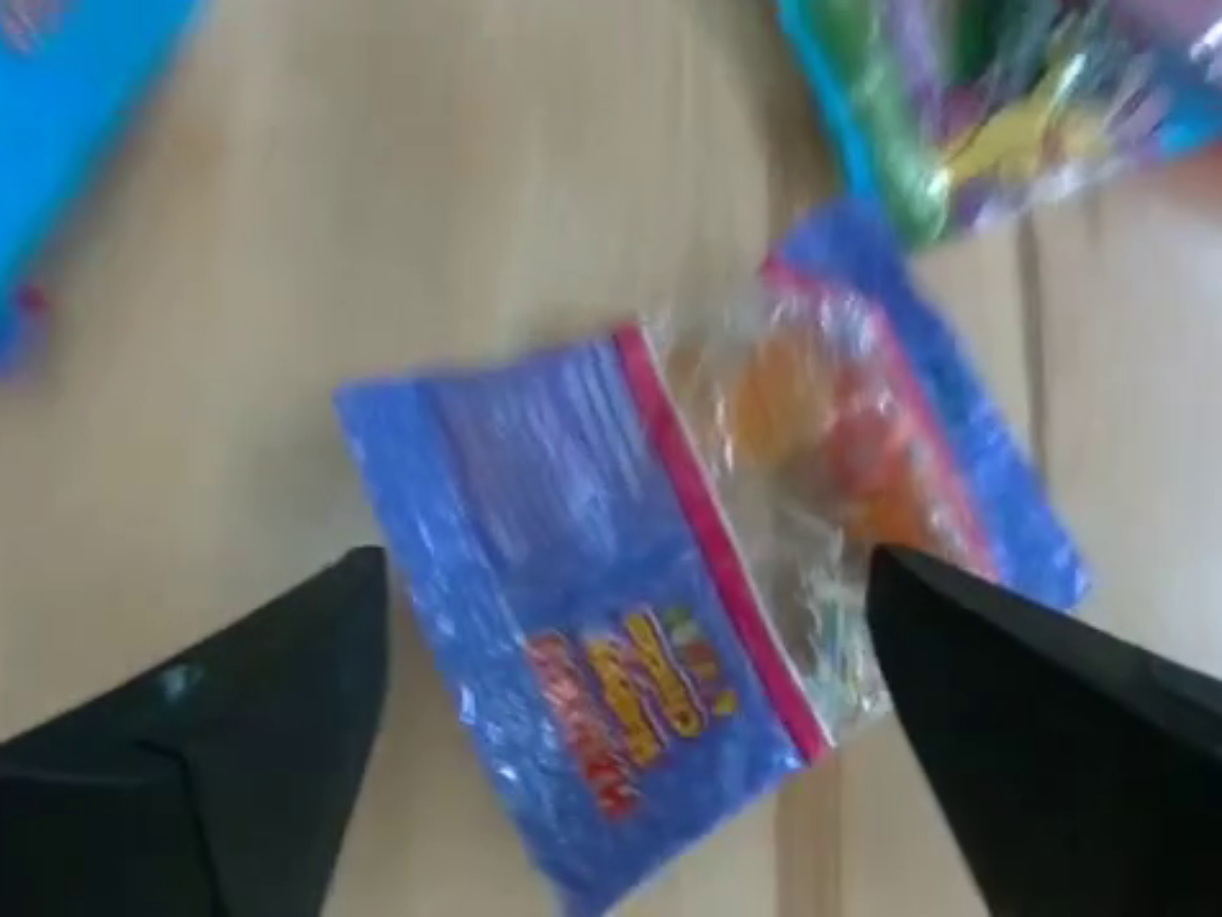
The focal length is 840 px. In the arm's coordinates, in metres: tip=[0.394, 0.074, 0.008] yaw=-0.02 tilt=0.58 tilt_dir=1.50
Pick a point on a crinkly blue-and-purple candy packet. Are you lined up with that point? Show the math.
Crinkly blue-and-purple candy packet: at (704, 571)
Going straight down, the gripper lands at: (649, 597)
Error right in the picture ≈ 0.008 m
Error up in the picture ≈ 0.004 m
Picture right, in the arm's axes = (cos(yaw), sin(yaw)) = (cos(-0.02), sin(-0.02)) = (1.000, -0.020)
Picture up, in the arm's axes = (-sin(yaw), cos(yaw)) = (0.020, 1.000)
Move = error right × picture right + error up × picture up = 0.008 × (1.000, -0.020) + 0.004 × (0.020, 1.000) = (0.008, 0.004) m
New position = tip + move = (0.394, 0.074) + (0.008, 0.004) = (0.402, 0.078) m
Length of the move = √(0.008² + 0.004²) = 0.009 m
Lined up (within 0.02 m)? 0.009 < 0.02, so yes
